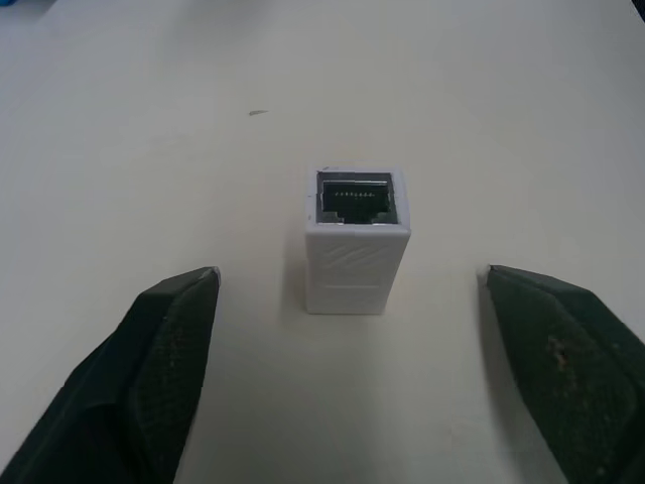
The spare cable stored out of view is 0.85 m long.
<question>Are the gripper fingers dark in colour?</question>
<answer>Yes, they are dark.</answer>
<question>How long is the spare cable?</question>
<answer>0.85 m</answer>
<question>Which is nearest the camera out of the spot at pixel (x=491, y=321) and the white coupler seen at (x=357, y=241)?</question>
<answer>The white coupler seen at (x=357, y=241).</answer>
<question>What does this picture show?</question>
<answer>A small white block with a network-style socket in its end stands on a pale surface between two dark gripper fingers.</answer>
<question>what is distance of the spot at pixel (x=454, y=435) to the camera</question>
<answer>0.086 metres.</answer>
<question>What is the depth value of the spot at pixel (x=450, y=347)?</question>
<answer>0.097 metres.</answer>
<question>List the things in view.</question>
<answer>White coupler, two gripper fingers, pale surface</answer>
